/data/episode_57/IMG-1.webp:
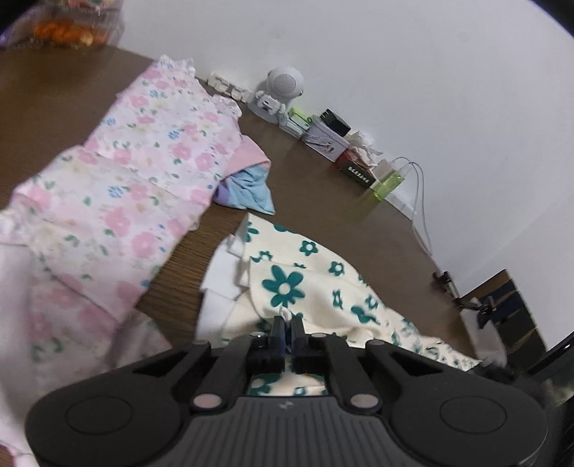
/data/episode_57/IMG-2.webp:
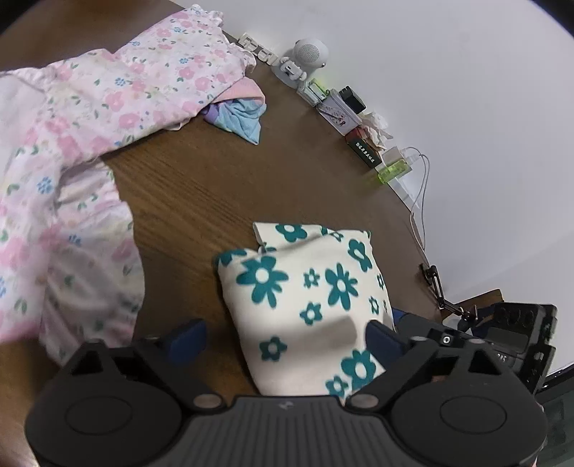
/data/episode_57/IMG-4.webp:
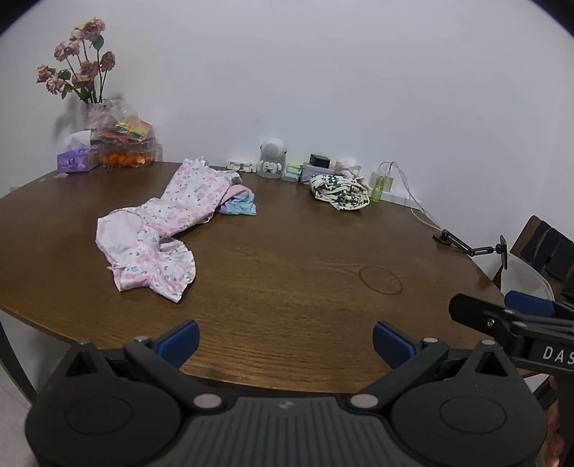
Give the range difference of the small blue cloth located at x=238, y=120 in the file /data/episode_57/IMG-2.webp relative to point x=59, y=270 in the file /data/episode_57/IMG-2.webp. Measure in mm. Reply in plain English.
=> It's 180 millimeters farther away.
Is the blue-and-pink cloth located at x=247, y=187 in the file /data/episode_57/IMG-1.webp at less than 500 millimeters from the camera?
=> yep
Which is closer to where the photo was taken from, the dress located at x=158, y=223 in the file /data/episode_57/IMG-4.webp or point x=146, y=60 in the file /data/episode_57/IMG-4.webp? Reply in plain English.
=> The dress located at x=158, y=223 in the file /data/episode_57/IMG-4.webp is in front.
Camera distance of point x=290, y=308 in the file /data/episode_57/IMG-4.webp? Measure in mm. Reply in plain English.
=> The depth is 325 millimeters.
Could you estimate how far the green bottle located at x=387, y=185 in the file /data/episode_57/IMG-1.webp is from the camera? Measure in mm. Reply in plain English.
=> Somewhere near 657 millimeters.
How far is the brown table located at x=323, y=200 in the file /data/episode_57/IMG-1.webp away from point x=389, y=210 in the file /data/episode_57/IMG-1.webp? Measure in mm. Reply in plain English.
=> It comes to 336 millimeters.
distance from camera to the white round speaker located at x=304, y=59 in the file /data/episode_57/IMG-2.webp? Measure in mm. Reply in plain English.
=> I'd estimate 470 millimeters.
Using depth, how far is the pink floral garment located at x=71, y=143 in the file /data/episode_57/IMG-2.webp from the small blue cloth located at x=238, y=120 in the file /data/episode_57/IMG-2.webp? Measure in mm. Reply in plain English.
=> Just about 197 millimeters.
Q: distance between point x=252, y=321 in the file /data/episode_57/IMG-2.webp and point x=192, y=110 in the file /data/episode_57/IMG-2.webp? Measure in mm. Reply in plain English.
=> Just about 206 millimeters.
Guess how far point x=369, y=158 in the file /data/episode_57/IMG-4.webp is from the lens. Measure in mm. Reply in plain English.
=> It's about 867 millimeters away.
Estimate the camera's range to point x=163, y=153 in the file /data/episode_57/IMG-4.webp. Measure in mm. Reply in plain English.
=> I'd estimate 865 millimeters.
